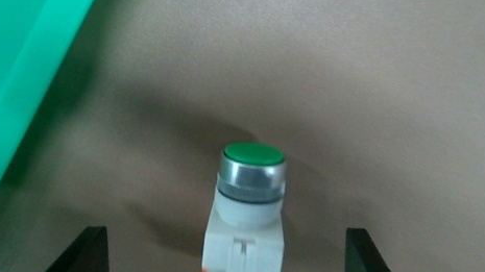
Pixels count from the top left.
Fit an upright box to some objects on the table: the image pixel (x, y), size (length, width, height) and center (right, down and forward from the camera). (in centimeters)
- green push button switch: [246, 153], [2.2, 0.2, 3.3], [0.5, 0.5, 16.4] cm

